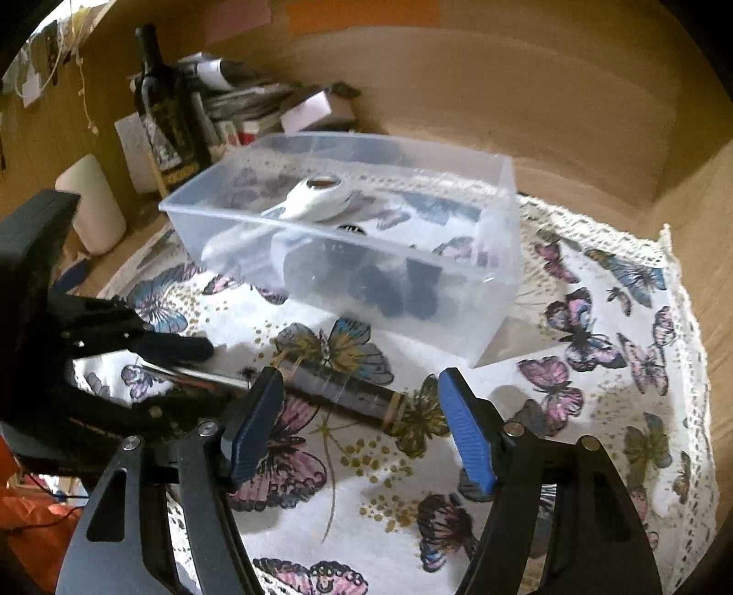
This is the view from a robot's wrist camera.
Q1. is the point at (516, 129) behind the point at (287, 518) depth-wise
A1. yep

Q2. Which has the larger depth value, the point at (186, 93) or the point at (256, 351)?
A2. point at (186, 93)

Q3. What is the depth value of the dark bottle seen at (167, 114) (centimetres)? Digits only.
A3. 22.1

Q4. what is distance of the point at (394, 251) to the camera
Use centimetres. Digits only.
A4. 12.3

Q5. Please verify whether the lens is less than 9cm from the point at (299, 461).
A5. nope

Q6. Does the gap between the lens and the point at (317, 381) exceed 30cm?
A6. nope

